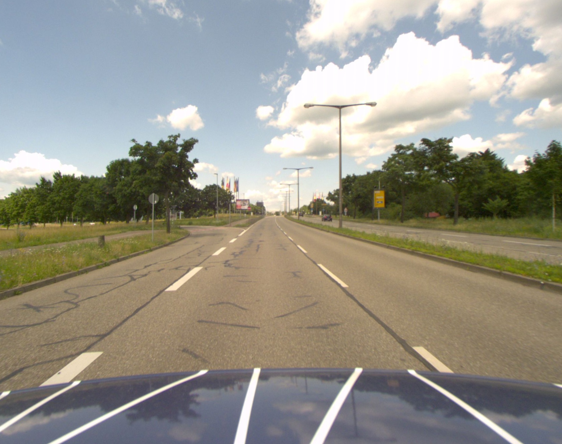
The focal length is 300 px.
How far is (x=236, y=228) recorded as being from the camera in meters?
36.3

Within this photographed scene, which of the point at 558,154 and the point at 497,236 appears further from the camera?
the point at 497,236

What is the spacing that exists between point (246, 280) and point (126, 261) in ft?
21.1

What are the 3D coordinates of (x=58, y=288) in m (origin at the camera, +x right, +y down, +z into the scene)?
(-5.78, 1.71, 7.34)

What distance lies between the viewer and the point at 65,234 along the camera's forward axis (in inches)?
791

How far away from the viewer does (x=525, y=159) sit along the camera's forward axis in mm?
45907

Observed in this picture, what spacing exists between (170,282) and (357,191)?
50.9m

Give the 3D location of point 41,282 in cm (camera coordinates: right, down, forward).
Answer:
(-607, 154, 714)

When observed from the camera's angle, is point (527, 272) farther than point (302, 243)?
No

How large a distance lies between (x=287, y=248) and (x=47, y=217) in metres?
81.3

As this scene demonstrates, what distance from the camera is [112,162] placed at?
50196 mm

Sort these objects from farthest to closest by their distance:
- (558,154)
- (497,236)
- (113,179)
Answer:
(113,179) → (497,236) → (558,154)

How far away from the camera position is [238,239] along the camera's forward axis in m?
20.8

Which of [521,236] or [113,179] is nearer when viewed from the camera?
[521,236]

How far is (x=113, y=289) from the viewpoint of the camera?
23.3 feet

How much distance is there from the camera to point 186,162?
22.7 metres

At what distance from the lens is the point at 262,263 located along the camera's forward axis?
10.6 metres

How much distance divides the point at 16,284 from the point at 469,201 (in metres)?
76.4

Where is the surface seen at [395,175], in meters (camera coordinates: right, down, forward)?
(14.47, -5.91, 39.86)

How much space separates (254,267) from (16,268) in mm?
6781

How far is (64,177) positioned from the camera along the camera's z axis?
63306mm

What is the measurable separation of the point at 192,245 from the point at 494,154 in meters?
78.9

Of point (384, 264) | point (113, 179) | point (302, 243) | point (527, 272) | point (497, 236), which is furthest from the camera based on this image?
point (113, 179)
